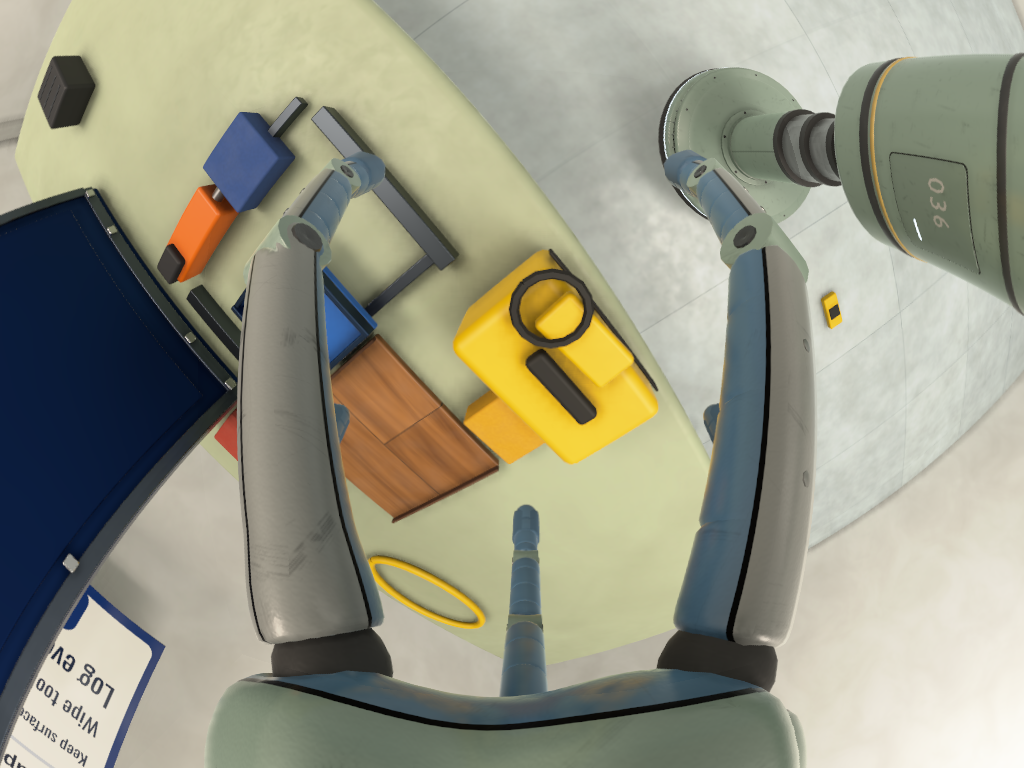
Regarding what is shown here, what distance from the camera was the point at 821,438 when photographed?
1.487 metres

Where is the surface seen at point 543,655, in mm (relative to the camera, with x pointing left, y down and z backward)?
(-11, 95, -117)

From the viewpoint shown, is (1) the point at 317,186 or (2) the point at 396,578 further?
(2) the point at 396,578

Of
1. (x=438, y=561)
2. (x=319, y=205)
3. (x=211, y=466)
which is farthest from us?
(x=211, y=466)

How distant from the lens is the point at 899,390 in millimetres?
1325

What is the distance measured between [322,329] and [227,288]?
630 mm

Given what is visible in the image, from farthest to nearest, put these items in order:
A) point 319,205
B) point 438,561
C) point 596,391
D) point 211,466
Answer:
1. point 211,466
2. point 438,561
3. point 596,391
4. point 319,205

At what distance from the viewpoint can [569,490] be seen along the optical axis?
67.0 cm

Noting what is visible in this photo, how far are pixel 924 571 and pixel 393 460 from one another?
9.120 ft

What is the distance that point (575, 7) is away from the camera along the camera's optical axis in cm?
78.0

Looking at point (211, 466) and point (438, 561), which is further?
point (211, 466)

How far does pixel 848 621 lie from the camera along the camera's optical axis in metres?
1.404

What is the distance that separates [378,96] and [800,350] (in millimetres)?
515

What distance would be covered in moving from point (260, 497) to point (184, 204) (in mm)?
694

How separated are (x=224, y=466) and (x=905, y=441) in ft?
9.814

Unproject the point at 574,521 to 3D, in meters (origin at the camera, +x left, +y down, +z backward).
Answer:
(-0.117, 0.257, -0.712)

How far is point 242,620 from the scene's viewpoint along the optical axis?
46.81 inches

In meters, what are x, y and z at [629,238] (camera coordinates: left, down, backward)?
(-0.362, -0.449, -1.142)

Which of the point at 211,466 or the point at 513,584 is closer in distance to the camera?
the point at 513,584

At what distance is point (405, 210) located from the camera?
423 mm

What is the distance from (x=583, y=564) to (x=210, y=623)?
1485mm

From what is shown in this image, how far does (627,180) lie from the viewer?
41.38 inches

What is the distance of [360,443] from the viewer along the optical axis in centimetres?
62.5
